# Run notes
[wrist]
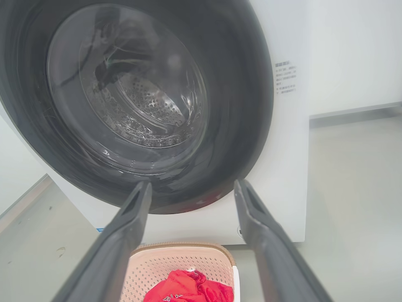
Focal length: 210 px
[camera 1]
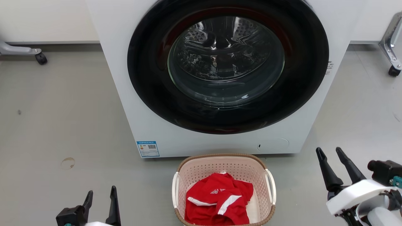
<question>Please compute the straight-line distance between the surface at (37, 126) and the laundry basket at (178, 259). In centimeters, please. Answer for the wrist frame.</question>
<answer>41.4</answer>
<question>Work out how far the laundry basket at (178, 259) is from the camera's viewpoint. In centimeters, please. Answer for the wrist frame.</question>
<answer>49.0</answer>
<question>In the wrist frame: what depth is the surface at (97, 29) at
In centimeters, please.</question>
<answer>31.8</answer>
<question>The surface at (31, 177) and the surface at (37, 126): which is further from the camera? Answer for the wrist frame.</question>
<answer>surface at (31, 177)</answer>
